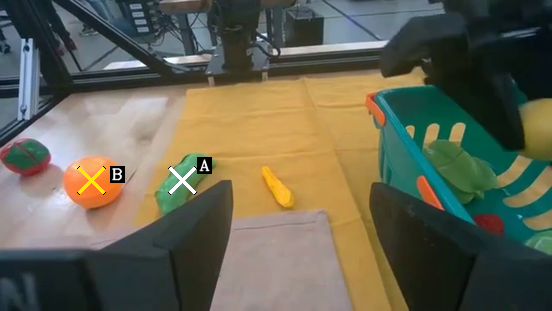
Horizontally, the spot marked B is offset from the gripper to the left.
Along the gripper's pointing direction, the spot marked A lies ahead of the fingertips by 0.17 m.
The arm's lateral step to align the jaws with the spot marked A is 0.11 m to the left.
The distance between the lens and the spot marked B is 0.28 m.
